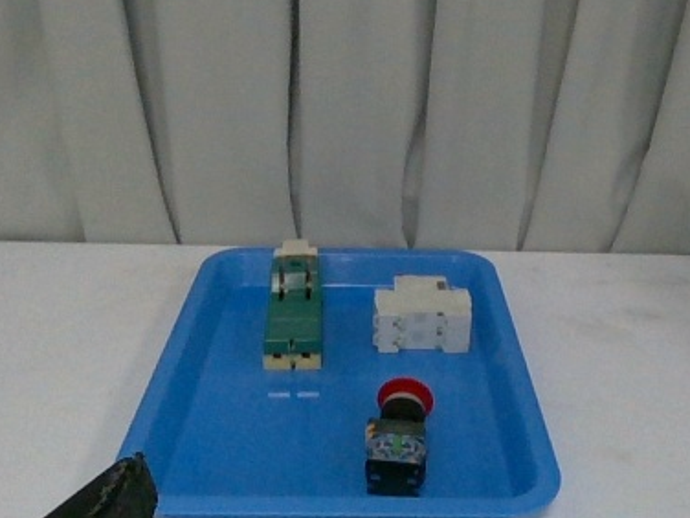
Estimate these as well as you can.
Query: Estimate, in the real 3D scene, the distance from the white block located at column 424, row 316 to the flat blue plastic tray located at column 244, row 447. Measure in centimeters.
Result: 17.5 cm.
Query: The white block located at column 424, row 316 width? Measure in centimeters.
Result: 7.4 cm.
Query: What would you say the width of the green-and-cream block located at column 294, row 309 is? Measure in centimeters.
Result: 4.2 cm.
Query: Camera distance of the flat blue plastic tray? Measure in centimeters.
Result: 49.0 cm.
